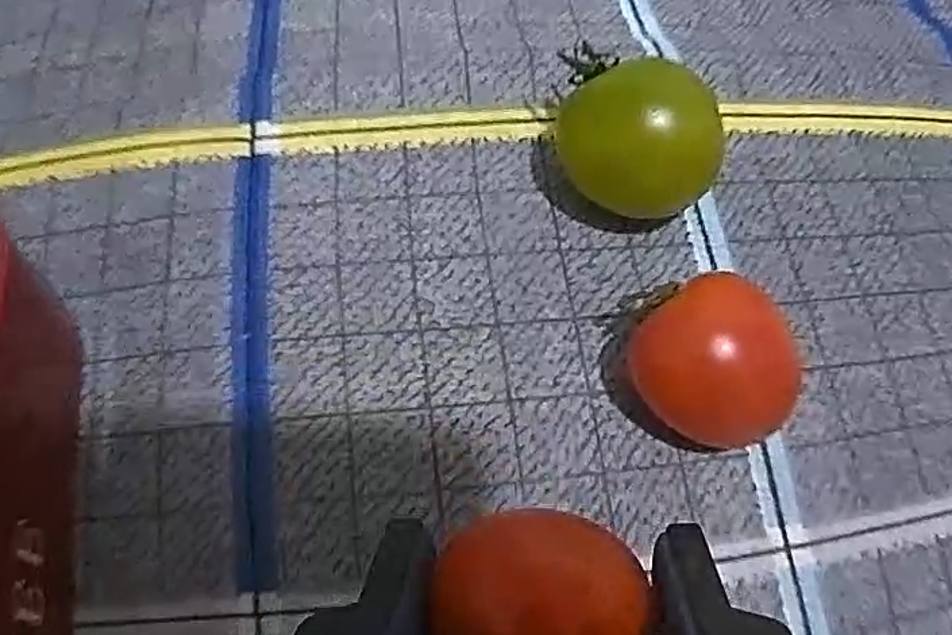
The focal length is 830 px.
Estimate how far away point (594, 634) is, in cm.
9.9
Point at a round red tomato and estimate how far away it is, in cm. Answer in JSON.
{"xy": [540, 614], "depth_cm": 9.8}
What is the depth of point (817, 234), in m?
0.195
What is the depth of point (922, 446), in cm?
17.2
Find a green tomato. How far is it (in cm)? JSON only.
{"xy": [643, 135], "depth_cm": 16.5}
